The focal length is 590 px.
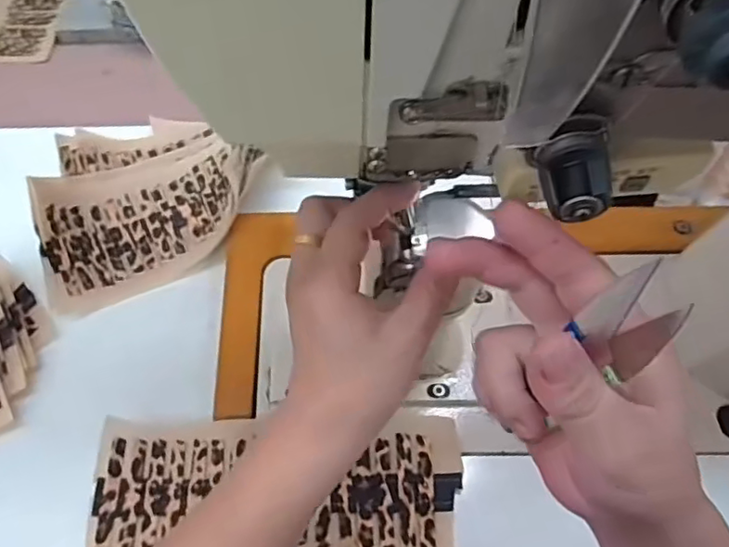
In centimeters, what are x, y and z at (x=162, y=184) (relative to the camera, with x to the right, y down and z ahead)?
(-20.0, -8.5, 58.3)

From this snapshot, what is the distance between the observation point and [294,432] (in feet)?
0.884

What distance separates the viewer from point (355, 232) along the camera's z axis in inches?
10.75

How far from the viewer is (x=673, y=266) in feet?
1.696

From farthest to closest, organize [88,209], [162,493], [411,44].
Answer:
[88,209]
[162,493]
[411,44]

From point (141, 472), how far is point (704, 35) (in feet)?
1.393

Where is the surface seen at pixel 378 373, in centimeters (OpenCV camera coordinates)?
(0.6, 4.7, 26.8)

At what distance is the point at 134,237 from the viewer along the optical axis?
55.8 centimetres

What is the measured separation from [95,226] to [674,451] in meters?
0.503

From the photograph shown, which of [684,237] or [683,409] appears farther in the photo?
[684,237]

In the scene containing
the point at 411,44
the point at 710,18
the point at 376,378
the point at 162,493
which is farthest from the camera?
the point at 162,493

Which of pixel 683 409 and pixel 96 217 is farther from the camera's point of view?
pixel 96 217

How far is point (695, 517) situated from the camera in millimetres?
233

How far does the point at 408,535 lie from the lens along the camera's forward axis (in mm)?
410

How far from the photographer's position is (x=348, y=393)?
266 mm

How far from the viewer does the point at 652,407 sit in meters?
0.217

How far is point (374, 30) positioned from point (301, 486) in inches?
7.58

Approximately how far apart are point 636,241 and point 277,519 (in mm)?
447

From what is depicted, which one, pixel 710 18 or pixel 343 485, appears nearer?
pixel 710 18

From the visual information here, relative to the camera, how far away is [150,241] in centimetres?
56.1

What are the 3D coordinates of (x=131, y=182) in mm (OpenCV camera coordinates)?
(-230, -87, 578)

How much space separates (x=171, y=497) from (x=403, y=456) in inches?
6.92

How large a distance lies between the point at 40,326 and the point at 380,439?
317 millimetres
